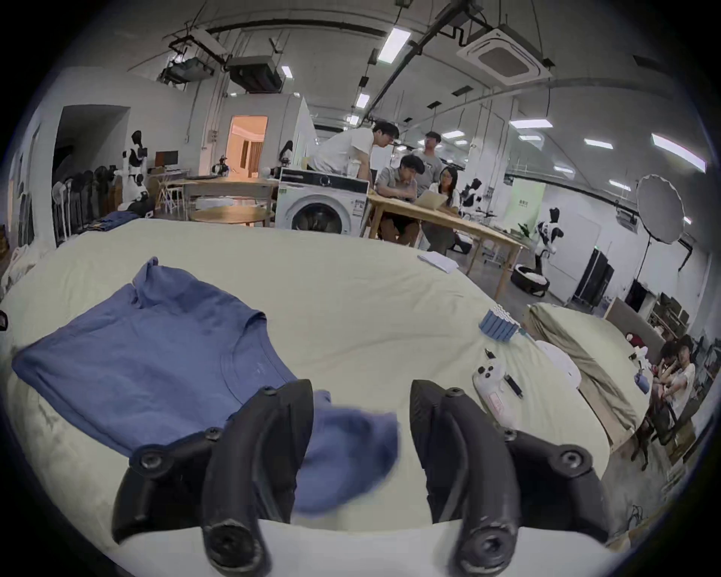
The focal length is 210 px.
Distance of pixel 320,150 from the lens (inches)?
~64.1 in

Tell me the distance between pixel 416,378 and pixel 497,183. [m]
~7.173 m

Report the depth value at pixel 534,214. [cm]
~332.2 cm

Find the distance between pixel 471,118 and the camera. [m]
~4.794 m

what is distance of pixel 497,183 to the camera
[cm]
~514.1 cm

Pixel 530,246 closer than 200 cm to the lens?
no

